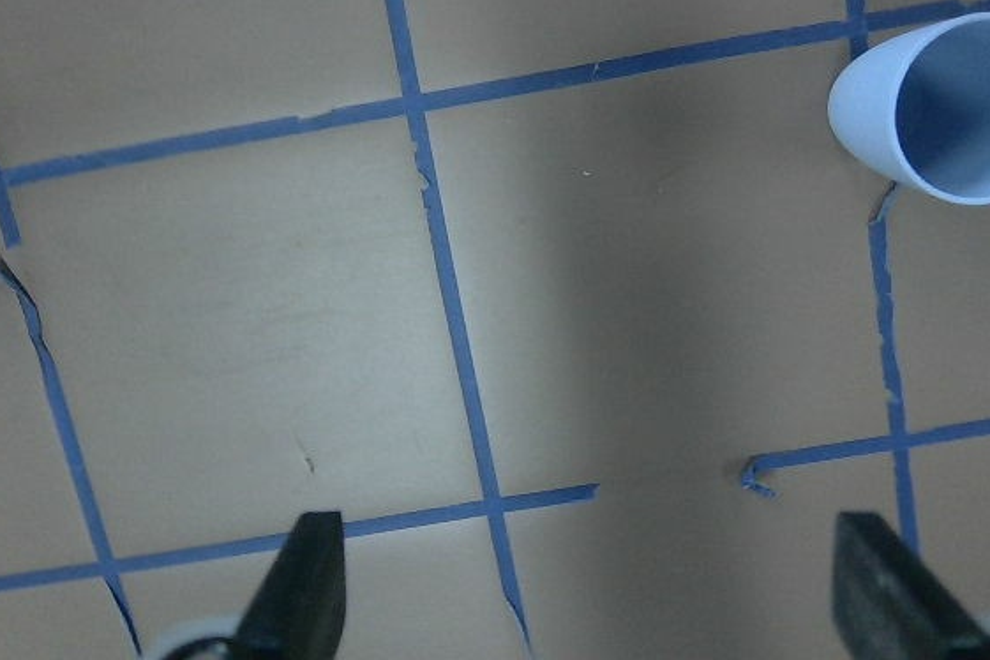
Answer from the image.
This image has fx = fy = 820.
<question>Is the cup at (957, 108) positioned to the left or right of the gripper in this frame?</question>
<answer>right</answer>
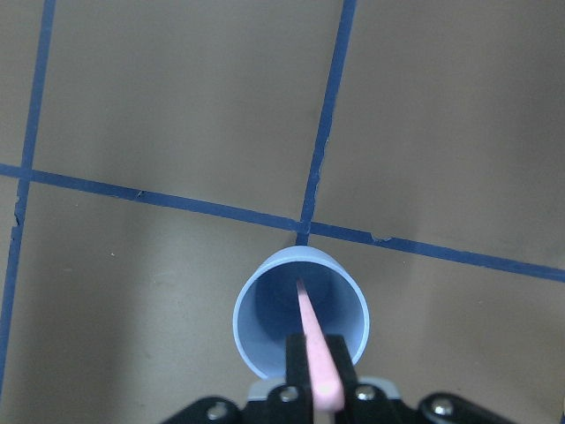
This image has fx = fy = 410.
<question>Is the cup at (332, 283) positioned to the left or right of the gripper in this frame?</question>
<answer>right</answer>
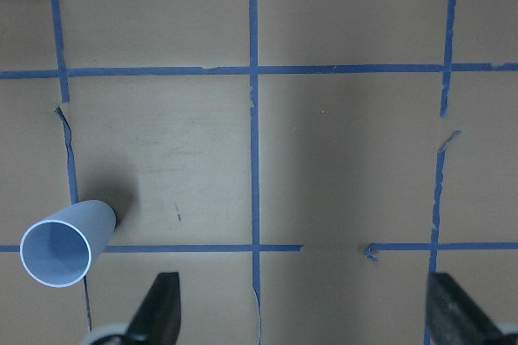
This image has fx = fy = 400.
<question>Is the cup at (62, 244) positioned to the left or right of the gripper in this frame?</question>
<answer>left</answer>
